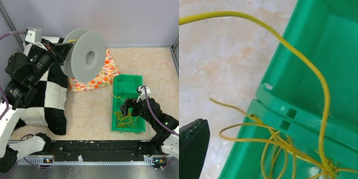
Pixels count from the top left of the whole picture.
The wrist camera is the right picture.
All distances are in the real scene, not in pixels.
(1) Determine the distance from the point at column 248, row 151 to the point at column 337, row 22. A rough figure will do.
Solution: ~6 inches
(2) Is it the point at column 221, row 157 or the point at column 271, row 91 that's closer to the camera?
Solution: The point at column 271, row 91
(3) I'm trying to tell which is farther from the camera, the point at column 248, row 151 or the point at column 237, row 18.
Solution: The point at column 237, row 18
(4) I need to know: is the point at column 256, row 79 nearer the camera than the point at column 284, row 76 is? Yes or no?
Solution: No
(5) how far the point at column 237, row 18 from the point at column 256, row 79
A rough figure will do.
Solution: ~3 inches
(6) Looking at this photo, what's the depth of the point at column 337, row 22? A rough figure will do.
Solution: ~11 inches
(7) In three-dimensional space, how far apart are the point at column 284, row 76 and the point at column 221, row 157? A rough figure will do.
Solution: ~5 inches
